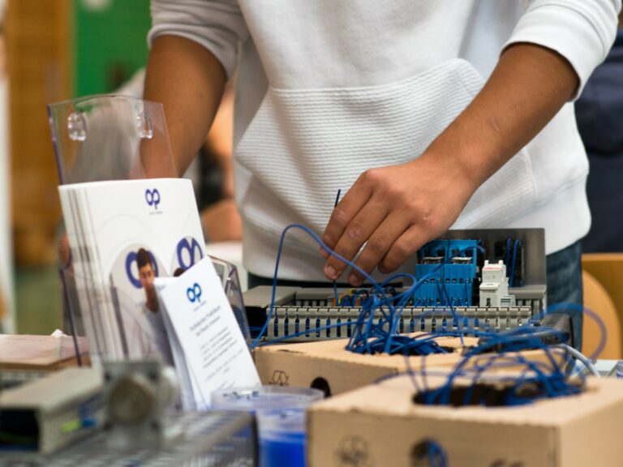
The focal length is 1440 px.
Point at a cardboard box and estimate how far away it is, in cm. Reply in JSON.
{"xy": [349, 364], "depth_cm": 151.0}
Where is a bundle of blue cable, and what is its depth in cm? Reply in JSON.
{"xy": [372, 303], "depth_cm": 166.6}
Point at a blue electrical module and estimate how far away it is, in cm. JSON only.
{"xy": [446, 273], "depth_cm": 186.1}
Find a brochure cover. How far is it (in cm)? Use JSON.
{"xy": [129, 256], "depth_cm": 151.4}
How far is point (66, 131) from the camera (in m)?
1.58
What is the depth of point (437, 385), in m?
1.35
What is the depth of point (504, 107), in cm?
187.1
